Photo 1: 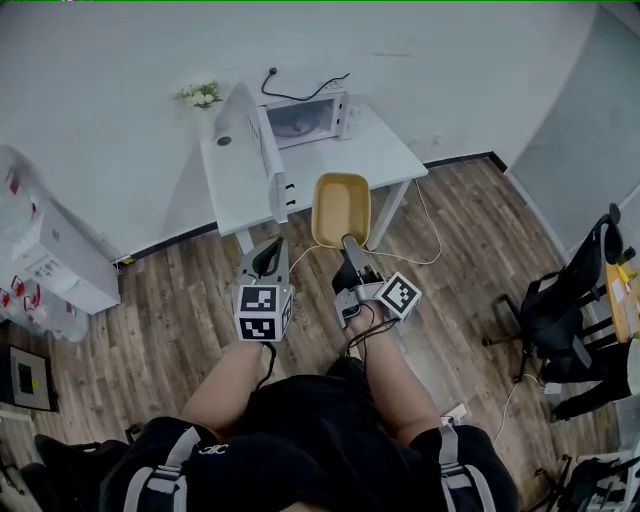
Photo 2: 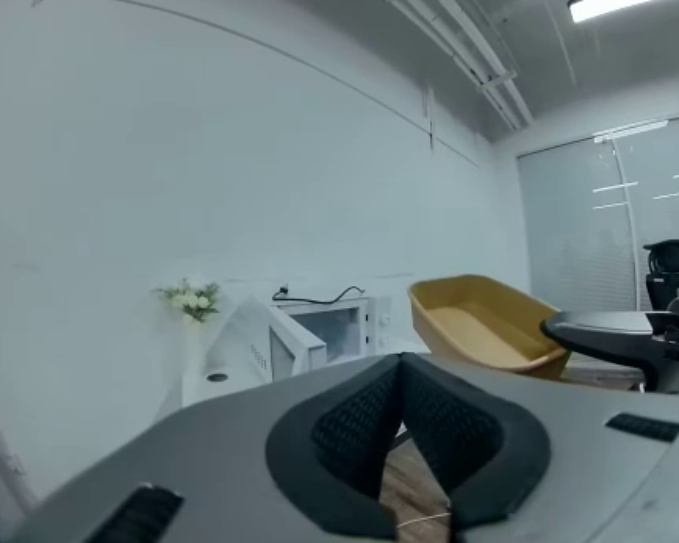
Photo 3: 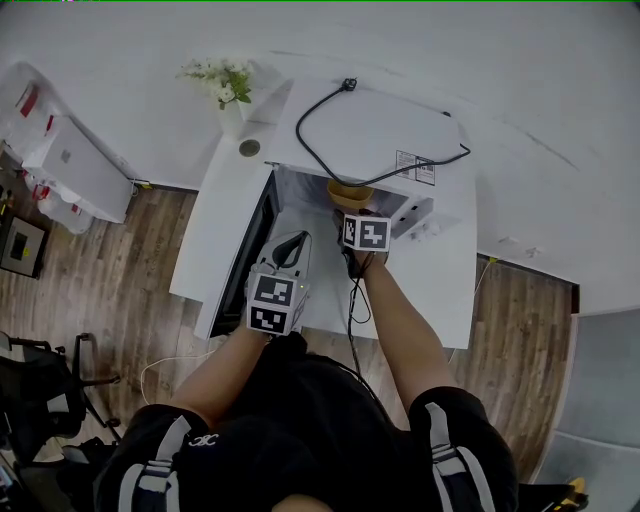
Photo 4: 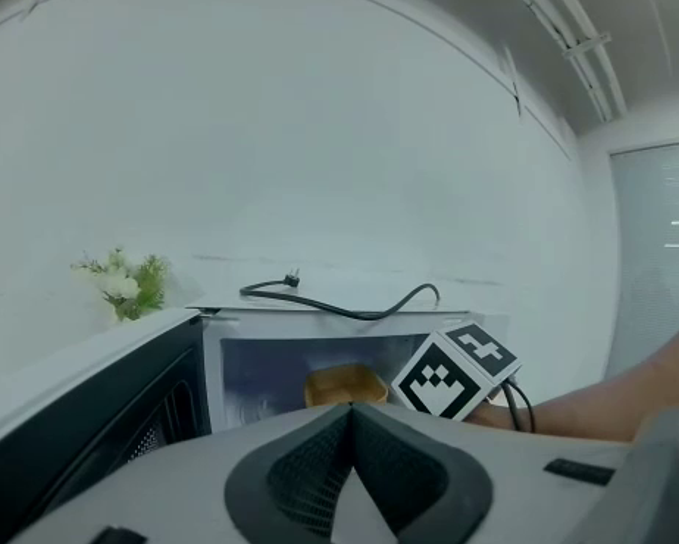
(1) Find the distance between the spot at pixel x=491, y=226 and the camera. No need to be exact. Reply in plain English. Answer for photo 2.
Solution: The z-distance from the camera to the spot at pixel x=491, y=226 is 2.2 m.
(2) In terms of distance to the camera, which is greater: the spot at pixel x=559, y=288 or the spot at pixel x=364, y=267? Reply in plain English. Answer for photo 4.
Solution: Out of the spot at pixel x=559, y=288 and the spot at pixel x=364, y=267, the one further from the camera is the spot at pixel x=559, y=288.
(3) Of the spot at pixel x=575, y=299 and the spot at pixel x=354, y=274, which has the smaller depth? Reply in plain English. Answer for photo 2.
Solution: Looking at the spot at pixel x=575, y=299 and the spot at pixel x=354, y=274, the camera sits closer to the spot at pixel x=354, y=274.
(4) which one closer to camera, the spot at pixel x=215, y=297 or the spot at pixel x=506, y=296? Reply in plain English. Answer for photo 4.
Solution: Measured from the camera, the closer of the spot at pixel x=215, y=297 and the spot at pixel x=506, y=296 is the spot at pixel x=215, y=297.
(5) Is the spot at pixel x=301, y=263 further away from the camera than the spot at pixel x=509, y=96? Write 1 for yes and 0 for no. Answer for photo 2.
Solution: 0
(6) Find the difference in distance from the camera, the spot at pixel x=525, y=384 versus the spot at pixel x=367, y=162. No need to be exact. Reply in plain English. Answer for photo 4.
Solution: The depth of the spot at pixel x=525, y=384 exceeds that of the spot at pixel x=367, y=162 by 0.3 m.
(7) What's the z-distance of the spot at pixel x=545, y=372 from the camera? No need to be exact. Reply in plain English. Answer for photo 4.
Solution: The range from the camera to the spot at pixel x=545, y=372 is 1.0 m.
